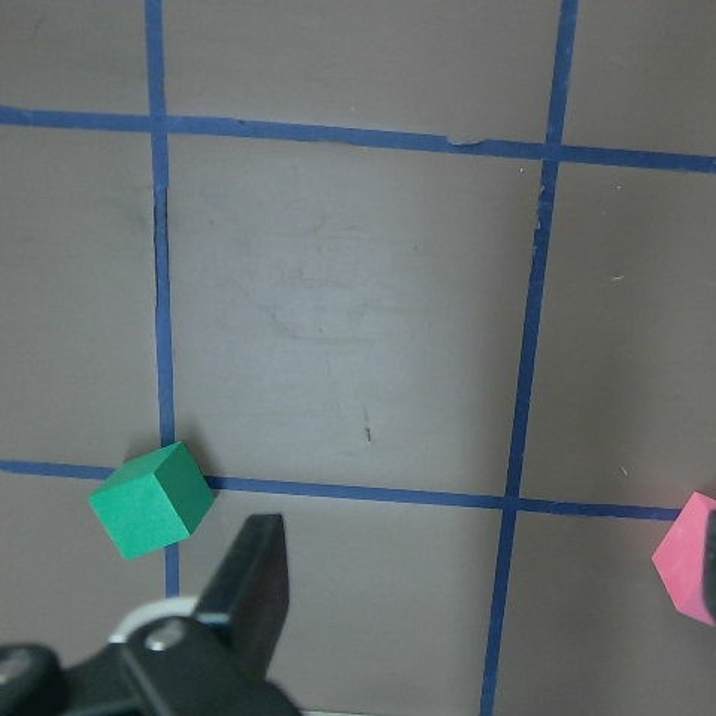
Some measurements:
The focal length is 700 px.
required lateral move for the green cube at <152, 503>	Left
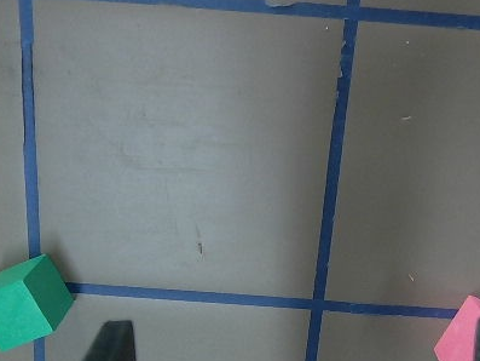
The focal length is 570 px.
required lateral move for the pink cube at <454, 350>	Right
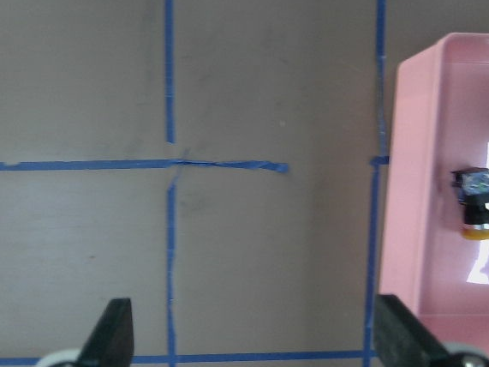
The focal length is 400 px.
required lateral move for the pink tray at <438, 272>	Right
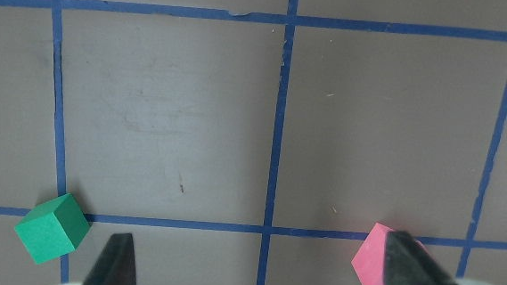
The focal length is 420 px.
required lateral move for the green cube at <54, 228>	Left
